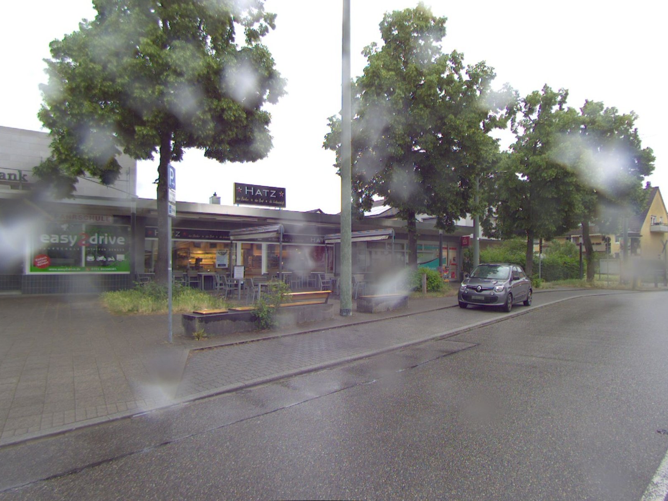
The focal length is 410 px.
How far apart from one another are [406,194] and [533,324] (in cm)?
1102

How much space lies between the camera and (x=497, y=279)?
44.8 ft

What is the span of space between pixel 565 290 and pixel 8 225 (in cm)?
2608

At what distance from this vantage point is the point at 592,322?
422 inches

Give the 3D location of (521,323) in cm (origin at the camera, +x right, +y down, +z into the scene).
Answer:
(470, 176, 1049)

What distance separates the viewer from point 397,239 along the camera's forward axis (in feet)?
89.5

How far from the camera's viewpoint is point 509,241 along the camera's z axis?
117ft

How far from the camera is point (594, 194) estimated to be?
2881 centimetres

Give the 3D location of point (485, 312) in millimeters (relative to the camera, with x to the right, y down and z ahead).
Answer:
(4605, 1801, 12643)

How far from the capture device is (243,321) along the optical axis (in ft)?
28.8

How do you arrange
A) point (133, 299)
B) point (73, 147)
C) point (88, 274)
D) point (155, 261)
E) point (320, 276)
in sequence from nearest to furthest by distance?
point (73, 147) < point (133, 299) < point (155, 261) < point (88, 274) < point (320, 276)

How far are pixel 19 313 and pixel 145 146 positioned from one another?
5316mm

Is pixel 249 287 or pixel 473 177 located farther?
pixel 473 177

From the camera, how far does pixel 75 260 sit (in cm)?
1705

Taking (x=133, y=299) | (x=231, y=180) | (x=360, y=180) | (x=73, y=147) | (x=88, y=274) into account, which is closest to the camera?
(x=73, y=147)

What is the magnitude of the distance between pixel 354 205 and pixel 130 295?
430 inches

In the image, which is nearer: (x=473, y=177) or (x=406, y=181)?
(x=406, y=181)

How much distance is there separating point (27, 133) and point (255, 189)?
9490 millimetres

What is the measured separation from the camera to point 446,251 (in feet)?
102

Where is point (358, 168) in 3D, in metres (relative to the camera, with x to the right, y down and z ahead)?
(1.17, -3.84, 20.27)

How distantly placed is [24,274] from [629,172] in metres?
33.7

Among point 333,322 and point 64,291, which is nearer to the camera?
point 333,322

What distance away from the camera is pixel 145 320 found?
9.58 meters
